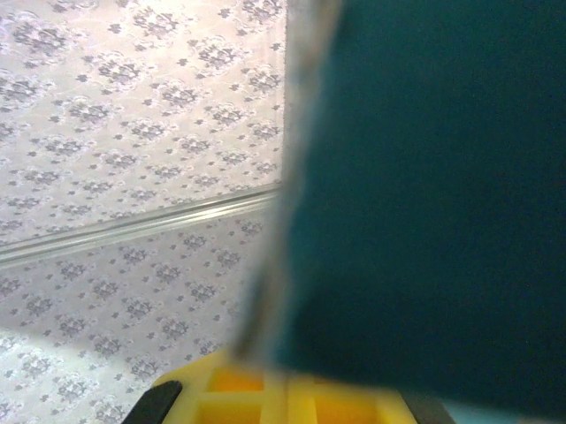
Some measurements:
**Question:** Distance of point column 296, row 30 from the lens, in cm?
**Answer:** 41.5

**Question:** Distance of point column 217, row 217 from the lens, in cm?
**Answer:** 78.6

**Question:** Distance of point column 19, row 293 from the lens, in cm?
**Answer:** 69.9

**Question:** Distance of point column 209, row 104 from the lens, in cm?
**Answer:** 54.0

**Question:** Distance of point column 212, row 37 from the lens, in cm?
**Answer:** 44.3

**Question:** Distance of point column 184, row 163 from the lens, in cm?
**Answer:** 64.7

